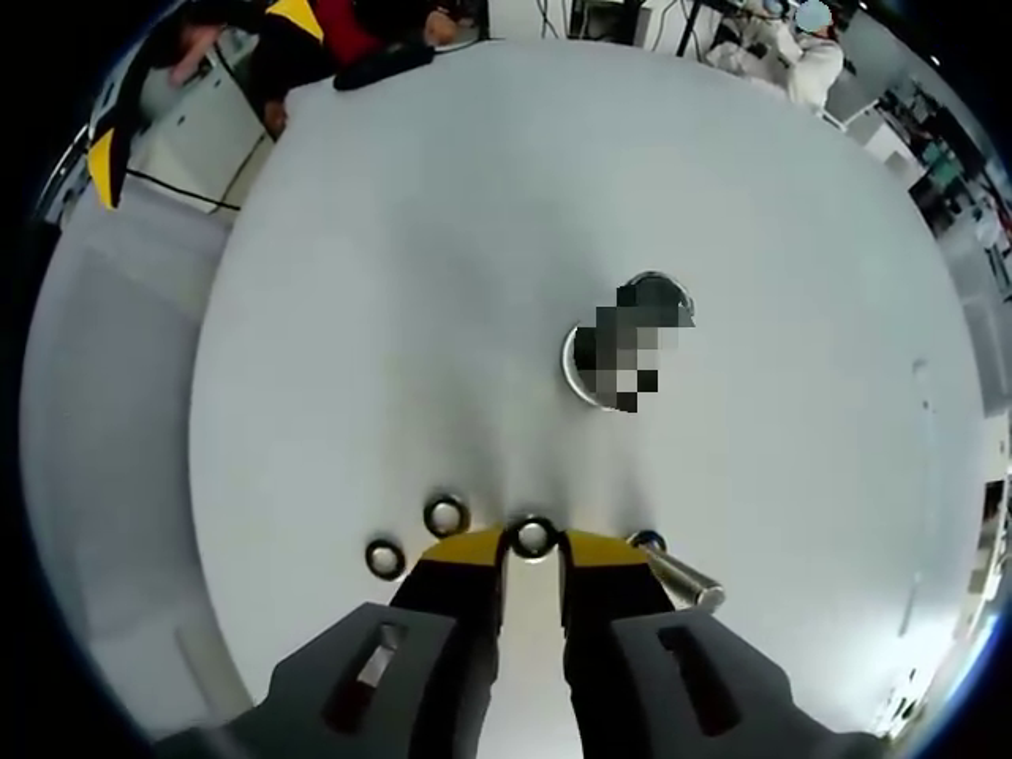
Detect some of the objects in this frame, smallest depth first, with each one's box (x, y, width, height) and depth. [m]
- silver metal cylinder: [640, 544, 86, 68], 0.076 m
- black metallic cup: [561, 272, 133, 141], 0.102 m

